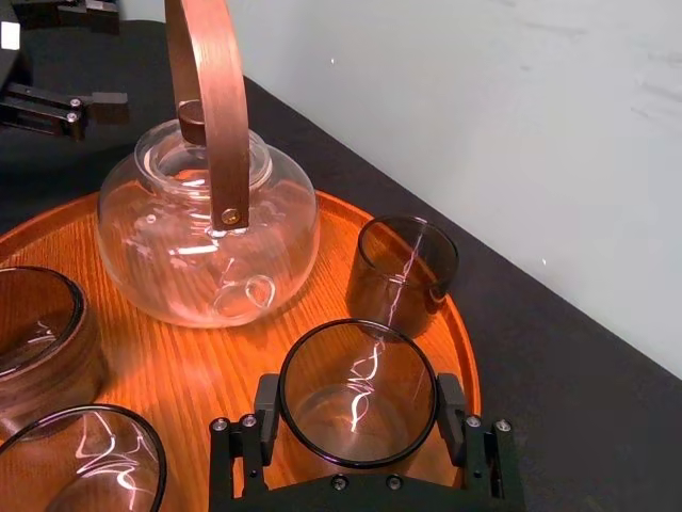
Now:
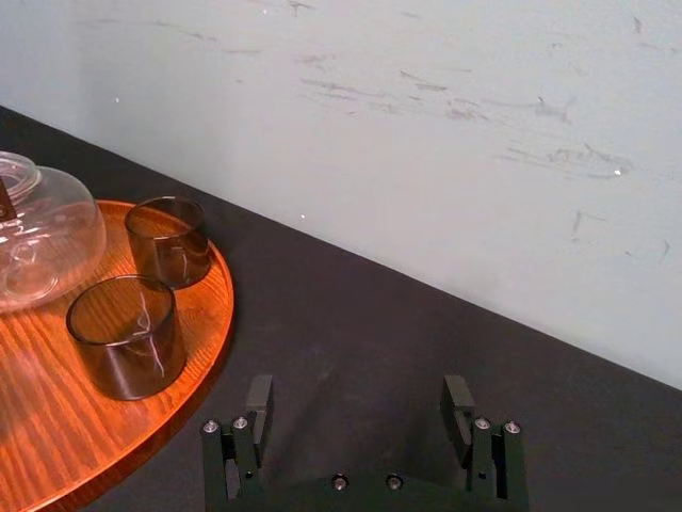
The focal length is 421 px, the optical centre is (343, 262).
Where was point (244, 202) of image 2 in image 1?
[462, 218]
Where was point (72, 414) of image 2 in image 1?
out of view
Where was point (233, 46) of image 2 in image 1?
[539, 19]
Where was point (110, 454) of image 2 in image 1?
out of view
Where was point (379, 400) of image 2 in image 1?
out of view
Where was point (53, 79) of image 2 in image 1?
[263, 24]
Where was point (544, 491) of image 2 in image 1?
out of view
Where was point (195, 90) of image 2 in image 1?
[448, 68]
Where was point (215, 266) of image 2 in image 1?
[440, 314]
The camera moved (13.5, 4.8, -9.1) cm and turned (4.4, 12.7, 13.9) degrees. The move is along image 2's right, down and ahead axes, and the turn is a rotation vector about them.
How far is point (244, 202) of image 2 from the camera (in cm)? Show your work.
Same point in image 1: (462, 218)
Lens distortion: small
Corrected for the turn = (462, 218) rotated by (-4.4, -12.7, -13.9) degrees = (357, 236)
Disparity in x = 357 - 244 = 113 px
Pixels from centre = 357 - 343 = 14 px
Depth = (focal length * move right - pixels from centre * move ahead) / disparity = (421 * 13.5 - 14 * (-9.1)) / 113 = (5683.5 - (-127.4)) / 113 = 5810.9 / 113 = 51.4 cm
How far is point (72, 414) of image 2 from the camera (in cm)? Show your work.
Same point in image 1: out of view, so can't triangulate
Depth by eye ~ 27.3 cm
